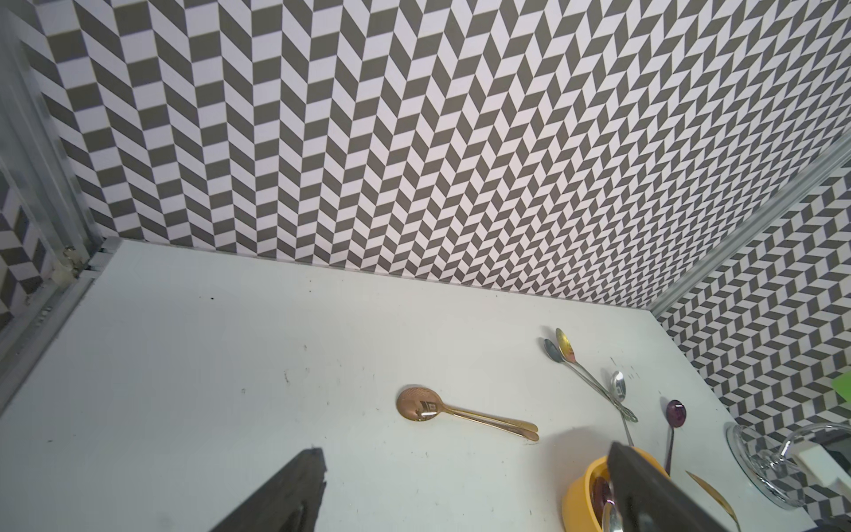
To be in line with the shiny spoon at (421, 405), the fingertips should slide 0.03 m left.
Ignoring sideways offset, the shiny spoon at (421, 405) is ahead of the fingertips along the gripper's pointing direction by 0.22 m.
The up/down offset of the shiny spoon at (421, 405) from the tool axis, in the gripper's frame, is 0.23 m down.
